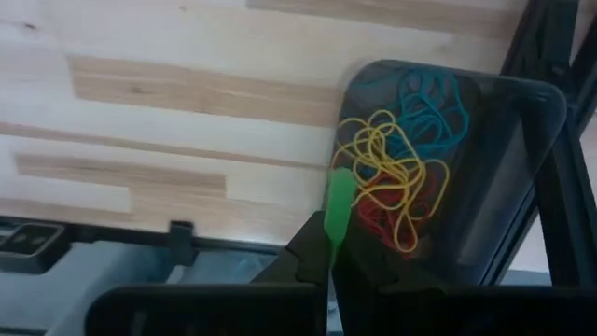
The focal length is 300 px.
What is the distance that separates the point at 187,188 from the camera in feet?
1.025

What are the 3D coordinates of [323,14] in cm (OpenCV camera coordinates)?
(1.8, -12.3, 23.9)

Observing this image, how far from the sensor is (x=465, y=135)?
0.275 metres

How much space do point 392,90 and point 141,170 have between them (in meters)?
0.254

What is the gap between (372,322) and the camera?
0.200 feet

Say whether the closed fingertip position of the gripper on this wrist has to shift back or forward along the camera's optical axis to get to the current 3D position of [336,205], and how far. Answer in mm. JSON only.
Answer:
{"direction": "back", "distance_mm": 24}

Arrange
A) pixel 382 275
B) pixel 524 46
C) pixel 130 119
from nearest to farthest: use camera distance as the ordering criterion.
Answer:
pixel 382 275 → pixel 524 46 → pixel 130 119

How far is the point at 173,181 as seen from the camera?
0.309 meters

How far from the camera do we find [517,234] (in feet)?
1.007

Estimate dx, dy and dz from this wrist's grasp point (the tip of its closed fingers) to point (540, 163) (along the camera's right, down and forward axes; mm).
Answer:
(152, -22, 93)

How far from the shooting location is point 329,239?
3.26 inches

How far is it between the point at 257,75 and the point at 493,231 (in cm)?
28.0

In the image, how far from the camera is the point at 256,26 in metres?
0.244

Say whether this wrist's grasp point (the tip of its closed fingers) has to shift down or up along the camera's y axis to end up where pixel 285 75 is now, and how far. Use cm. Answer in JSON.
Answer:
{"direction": "up", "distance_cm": 10.0}

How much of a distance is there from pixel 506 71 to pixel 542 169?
9.3cm

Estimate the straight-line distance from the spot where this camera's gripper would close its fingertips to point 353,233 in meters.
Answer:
0.025

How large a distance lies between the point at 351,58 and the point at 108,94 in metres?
0.217

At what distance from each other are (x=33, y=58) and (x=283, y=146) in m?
0.227

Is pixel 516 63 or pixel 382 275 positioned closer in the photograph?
pixel 382 275

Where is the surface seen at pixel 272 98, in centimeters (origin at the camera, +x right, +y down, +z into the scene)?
(-2.4, -6.3, 27.0)

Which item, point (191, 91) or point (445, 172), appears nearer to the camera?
point (191, 91)

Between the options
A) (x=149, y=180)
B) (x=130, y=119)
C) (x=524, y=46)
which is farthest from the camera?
(x=149, y=180)

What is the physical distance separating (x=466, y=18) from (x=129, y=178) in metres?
0.341

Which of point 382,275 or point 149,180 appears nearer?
point 382,275

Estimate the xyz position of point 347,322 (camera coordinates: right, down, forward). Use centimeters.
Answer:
(1.2, 4.0, 7.9)

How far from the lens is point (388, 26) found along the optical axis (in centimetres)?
24.2

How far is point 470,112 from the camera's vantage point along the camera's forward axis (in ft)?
0.876
